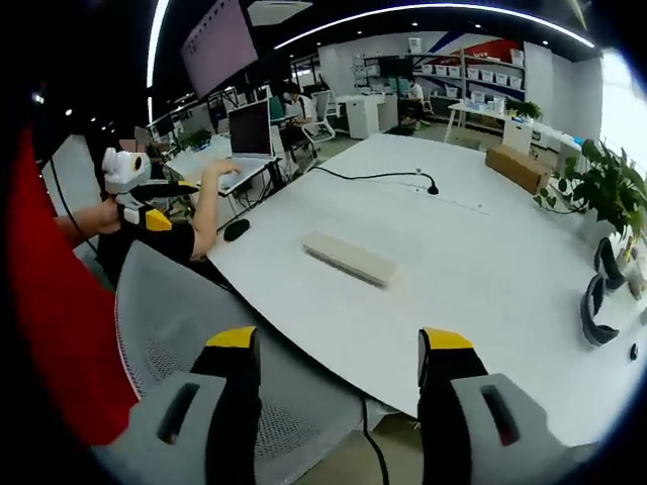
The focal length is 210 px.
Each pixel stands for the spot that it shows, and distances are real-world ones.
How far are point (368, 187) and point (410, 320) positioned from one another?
0.50 m

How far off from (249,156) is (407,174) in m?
0.69

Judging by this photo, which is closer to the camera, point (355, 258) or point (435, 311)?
point (435, 311)

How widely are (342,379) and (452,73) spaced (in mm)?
6399

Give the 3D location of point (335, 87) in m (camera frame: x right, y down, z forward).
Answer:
(0.044, -4.586, 5.469)

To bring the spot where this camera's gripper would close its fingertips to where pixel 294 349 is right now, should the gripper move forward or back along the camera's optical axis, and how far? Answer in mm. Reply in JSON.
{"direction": "forward", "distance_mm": 235}

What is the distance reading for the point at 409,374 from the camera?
0.28 meters

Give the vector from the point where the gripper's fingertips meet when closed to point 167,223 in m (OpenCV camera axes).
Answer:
(-0.261, -0.073, 0.122)

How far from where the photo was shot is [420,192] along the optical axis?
2.167ft

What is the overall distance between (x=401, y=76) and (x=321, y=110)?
2.41 meters

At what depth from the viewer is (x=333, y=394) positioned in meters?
0.27

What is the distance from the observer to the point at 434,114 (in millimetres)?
4721

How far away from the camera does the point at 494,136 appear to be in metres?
3.36

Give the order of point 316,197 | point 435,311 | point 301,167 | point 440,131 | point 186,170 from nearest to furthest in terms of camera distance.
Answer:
point 435,311, point 316,197, point 186,170, point 301,167, point 440,131

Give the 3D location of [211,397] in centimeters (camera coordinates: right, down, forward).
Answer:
(-3.9, 5.2, 4.5)

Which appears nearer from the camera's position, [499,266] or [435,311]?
[435,311]

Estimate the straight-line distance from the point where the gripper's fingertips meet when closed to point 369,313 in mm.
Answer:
273

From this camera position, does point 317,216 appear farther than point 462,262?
Yes

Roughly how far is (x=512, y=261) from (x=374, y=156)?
75.6cm

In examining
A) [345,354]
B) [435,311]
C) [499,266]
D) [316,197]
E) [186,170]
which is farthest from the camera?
[186,170]

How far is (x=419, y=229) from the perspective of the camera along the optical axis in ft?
1.72

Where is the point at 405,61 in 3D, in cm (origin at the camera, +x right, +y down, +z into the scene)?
(145.5, -352.4, 305.6)

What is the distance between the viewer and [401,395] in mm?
251

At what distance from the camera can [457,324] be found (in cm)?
31.9

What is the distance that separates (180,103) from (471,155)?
20.470 feet

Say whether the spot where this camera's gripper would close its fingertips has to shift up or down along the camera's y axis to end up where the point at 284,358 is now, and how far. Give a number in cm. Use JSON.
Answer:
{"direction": "down", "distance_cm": 16.4}

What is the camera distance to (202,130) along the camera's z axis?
8.481 feet
